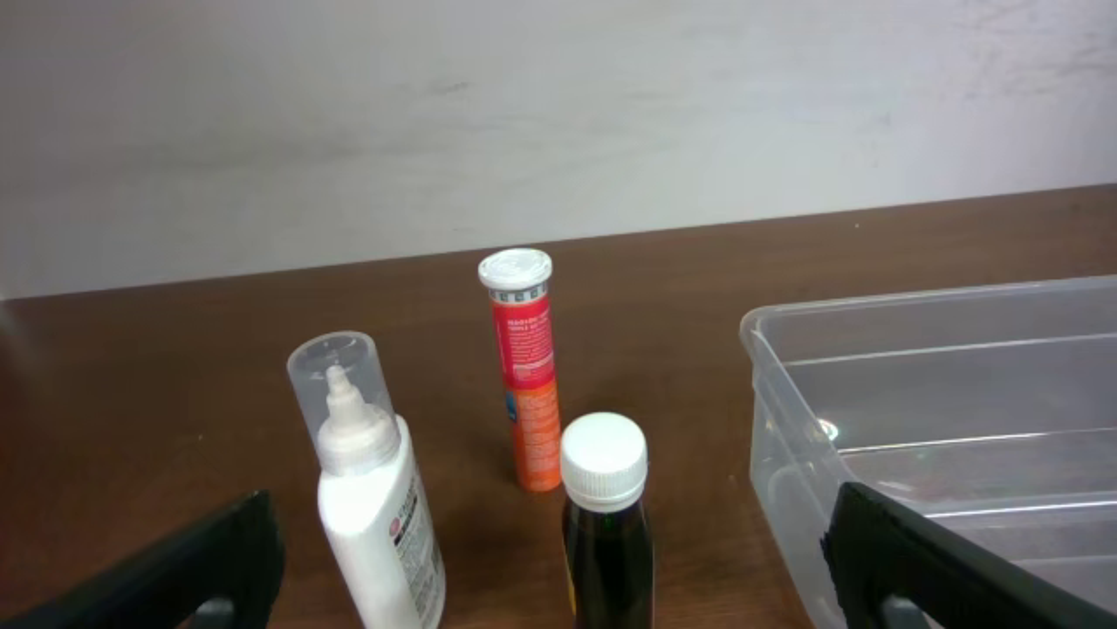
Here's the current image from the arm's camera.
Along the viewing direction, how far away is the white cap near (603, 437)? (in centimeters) 19.3cm
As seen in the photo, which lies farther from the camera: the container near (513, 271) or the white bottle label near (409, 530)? the container
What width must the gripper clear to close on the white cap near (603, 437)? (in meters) 0.029m
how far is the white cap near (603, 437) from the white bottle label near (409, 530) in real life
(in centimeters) 8.6cm
